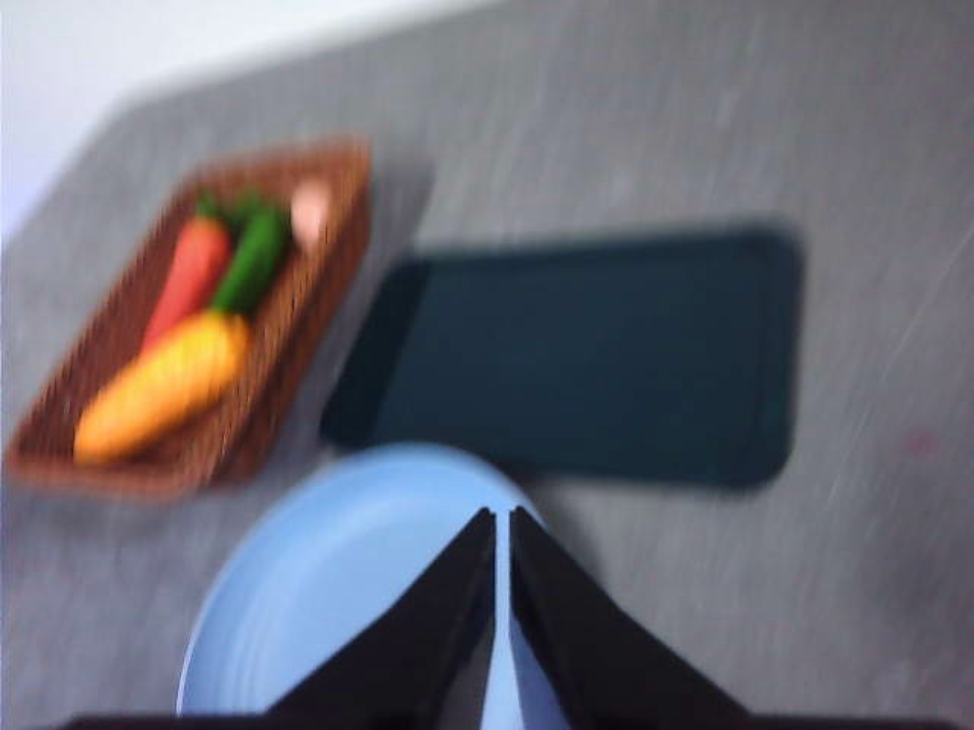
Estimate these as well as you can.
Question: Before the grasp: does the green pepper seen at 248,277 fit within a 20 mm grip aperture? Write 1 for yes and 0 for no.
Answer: 0

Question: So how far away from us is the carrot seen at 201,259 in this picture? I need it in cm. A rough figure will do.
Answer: The camera is 52 cm from the carrot seen at 201,259.

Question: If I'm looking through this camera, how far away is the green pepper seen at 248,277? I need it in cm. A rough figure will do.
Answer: Roughly 49 cm.

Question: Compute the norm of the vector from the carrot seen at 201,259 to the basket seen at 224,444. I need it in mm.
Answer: My estimate is 207 mm.

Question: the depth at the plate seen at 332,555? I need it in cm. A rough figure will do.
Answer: About 37 cm.

